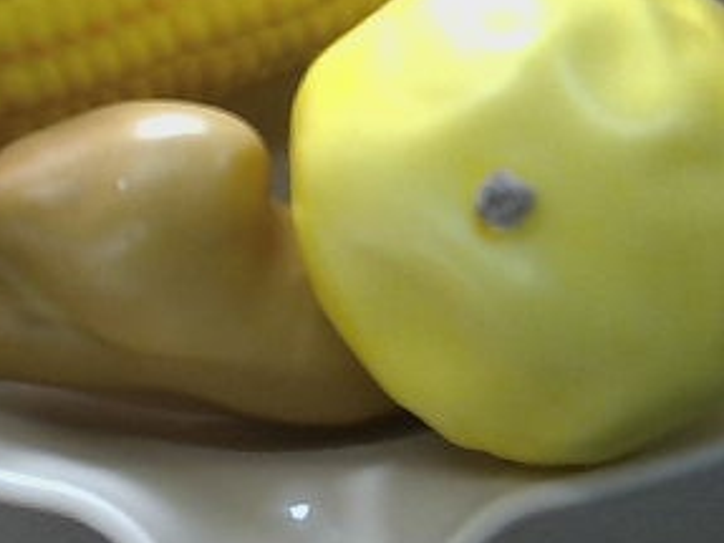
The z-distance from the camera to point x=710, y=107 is 0.133m.
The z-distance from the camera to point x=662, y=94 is 0.132m.
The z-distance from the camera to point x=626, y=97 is 0.131m.
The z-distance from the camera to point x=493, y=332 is 0.135m.
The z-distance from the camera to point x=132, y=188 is 0.135m.
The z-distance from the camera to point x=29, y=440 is 0.145m.
